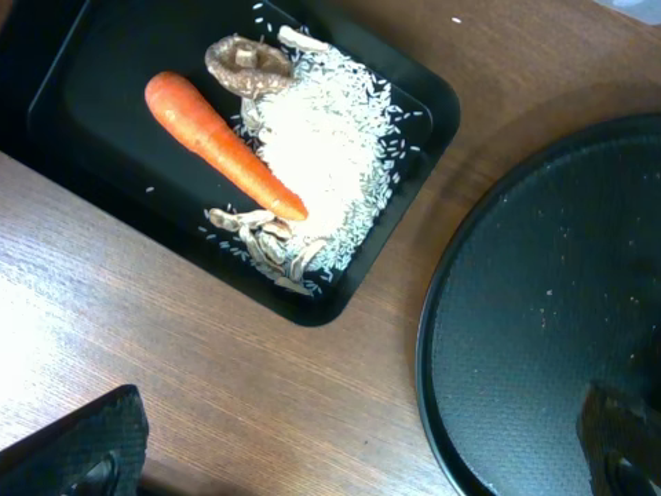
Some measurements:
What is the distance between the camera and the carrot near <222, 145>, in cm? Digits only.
30
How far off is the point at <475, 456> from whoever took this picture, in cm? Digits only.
35
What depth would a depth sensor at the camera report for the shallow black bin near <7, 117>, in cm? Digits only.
32
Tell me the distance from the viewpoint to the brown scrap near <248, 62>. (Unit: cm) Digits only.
30
